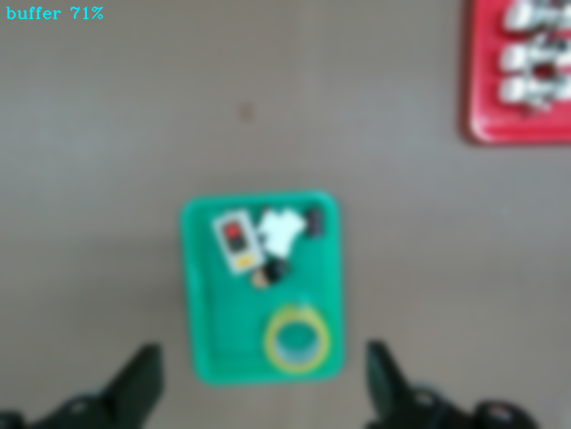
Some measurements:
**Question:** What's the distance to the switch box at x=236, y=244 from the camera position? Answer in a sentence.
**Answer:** By my estimate, the switch box at x=236, y=244 is 56.2 centimetres from the camera.

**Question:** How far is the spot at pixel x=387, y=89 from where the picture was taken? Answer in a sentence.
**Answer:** Along the camera's viewing axis, the spot at pixel x=387, y=89 is 58.2 centimetres out.

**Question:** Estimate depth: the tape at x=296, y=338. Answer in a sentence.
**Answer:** In camera coordinates, the tape at x=296, y=338 has a depth of 63.6 centimetres.

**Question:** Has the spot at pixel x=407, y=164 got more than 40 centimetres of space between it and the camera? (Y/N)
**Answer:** Y

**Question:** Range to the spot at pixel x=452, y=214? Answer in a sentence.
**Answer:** The estimated depth of the spot at pixel x=452, y=214 from the camera is 61.1 centimetres.

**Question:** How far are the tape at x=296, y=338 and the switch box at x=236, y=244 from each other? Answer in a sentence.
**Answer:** The switch box at x=236, y=244 lies at a distance from the tape at x=296, y=338 of about 21.7 centimetres.

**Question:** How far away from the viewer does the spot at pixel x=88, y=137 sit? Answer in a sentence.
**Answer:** Seen from the camera, the spot at pixel x=88, y=137 lies at a depth of 58.7 centimetres.

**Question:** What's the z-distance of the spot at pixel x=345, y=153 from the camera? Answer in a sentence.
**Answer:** Along the camera's viewing axis, the spot at pixel x=345, y=153 is 59.5 centimetres out.

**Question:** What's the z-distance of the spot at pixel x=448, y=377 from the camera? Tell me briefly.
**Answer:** The spot at pixel x=448, y=377 sits 65.0 centimetres from the camera.

